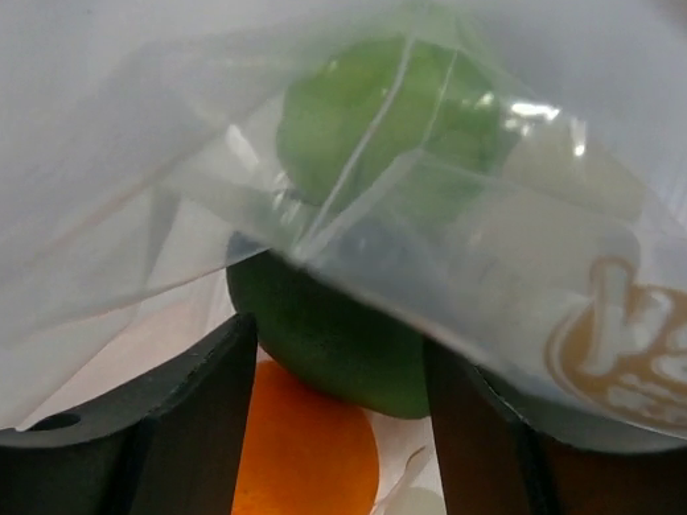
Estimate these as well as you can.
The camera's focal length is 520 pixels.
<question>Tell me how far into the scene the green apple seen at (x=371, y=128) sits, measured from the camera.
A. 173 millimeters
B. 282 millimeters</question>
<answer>A</answer>
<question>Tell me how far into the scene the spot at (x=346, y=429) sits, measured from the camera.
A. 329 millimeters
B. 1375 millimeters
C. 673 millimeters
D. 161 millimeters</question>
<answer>D</answer>
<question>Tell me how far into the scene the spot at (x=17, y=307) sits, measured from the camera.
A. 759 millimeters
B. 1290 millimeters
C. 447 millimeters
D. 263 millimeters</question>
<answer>D</answer>
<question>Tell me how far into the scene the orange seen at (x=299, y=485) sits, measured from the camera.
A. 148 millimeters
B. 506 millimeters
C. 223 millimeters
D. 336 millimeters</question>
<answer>A</answer>
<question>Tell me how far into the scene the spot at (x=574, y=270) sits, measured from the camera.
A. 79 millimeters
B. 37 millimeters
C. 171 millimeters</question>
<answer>C</answer>
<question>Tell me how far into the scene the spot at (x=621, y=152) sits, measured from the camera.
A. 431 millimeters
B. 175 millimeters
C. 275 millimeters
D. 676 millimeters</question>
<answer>B</answer>
